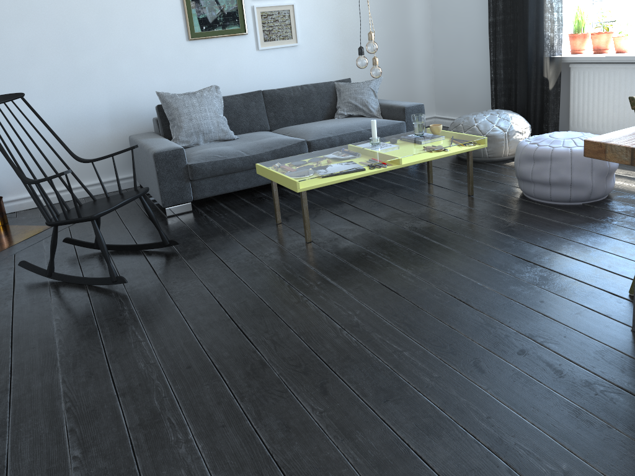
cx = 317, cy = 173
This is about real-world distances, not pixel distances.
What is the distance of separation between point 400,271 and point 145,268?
4.64 ft

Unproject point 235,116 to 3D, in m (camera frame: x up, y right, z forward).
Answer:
(0.49, -0.71, 4.75)

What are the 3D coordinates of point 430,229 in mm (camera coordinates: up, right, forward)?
(-328, 661, 3189)

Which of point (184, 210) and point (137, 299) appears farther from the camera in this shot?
point (184, 210)

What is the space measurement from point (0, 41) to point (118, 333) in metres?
2.98

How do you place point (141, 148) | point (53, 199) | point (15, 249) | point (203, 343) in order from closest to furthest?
point (203, 343) < point (15, 249) < point (141, 148) < point (53, 199)

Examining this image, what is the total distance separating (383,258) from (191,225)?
4.78 ft

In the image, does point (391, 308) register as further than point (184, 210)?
No

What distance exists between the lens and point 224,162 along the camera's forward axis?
3993 mm

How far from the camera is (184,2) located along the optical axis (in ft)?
15.7

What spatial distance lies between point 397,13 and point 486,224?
3345mm

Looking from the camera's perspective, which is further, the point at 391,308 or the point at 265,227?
the point at 265,227

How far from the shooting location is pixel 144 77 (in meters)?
4.76

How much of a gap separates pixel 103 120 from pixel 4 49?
90cm

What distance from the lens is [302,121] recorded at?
16.6ft

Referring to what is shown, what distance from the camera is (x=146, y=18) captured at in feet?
15.3

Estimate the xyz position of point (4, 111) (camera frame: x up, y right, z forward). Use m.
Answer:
(0.48, -2.47, 4.30)

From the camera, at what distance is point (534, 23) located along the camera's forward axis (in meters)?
4.70

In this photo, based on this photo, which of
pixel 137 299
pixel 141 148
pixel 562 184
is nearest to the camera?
pixel 137 299

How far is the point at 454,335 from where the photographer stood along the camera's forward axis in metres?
2.09

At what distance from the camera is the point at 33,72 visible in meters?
4.35

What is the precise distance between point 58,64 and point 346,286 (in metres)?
3.22

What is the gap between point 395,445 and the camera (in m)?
1.58
